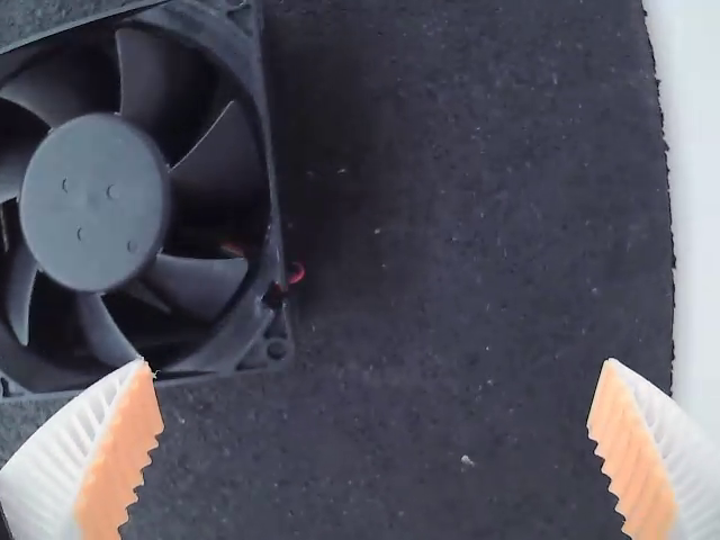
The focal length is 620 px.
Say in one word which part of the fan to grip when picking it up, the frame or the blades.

Frame

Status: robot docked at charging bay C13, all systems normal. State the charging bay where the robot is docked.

Bay C13

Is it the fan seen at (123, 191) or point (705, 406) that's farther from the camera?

Point (705, 406).

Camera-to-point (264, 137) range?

About 14.0 cm.

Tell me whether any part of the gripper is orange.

Yes, the gripper's jaws have orange ridged pads.

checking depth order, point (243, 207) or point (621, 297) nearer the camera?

Point (243, 207).

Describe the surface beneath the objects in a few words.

Dark, speckled mat

